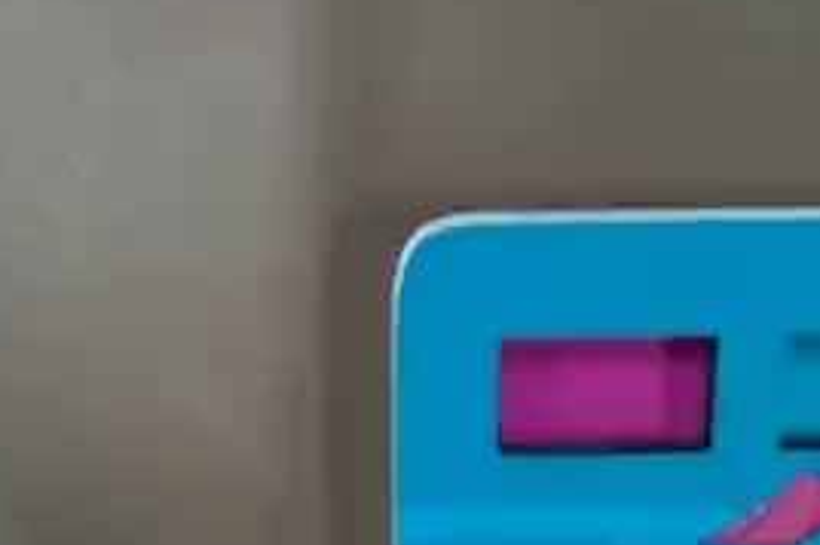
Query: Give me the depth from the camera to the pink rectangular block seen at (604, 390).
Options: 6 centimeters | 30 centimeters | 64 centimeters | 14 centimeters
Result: 14 centimeters
